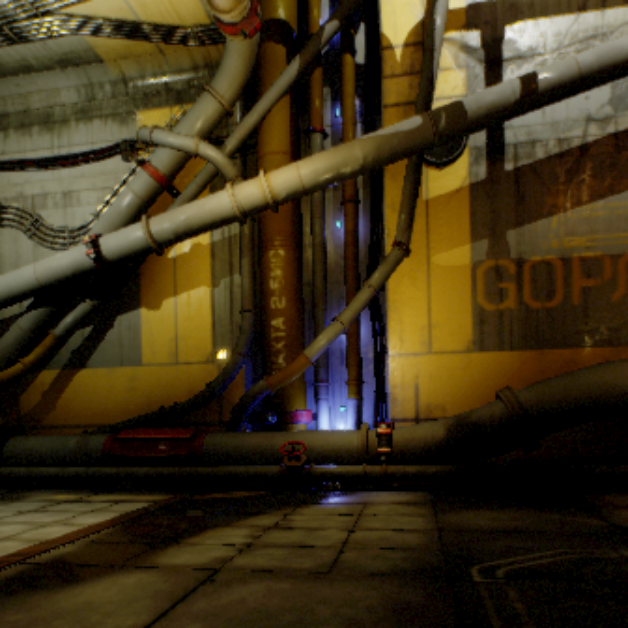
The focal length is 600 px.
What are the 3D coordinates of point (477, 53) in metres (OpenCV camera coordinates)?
(2.54, -3.96, 10.37)

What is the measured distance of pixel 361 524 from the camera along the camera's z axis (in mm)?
5329

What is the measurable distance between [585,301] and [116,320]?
25.4ft

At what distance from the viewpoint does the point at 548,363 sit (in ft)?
30.7

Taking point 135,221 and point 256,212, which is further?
point 135,221

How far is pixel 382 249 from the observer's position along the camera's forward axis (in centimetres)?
1055

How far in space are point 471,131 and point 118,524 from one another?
23.3 feet

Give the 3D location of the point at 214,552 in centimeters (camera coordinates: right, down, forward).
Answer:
(-76, 181, 427)

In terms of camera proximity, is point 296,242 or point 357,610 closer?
point 357,610

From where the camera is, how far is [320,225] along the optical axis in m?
10.4

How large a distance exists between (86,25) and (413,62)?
5.12 m

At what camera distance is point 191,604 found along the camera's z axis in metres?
3.03

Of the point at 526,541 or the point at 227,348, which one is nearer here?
the point at 526,541

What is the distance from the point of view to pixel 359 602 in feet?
9.97

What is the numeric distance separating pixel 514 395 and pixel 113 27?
26.9 feet

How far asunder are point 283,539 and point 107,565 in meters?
1.44

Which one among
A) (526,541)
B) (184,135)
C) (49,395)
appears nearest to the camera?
(526,541)

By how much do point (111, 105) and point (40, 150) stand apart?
5.16 ft

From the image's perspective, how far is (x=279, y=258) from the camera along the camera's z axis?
33.1ft

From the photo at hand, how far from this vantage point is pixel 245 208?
30.8 ft

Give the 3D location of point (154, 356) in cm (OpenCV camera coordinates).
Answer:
(-283, 79, 1044)

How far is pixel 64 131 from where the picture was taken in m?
11.4

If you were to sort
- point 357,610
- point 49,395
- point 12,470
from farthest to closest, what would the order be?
point 49,395 > point 12,470 > point 357,610
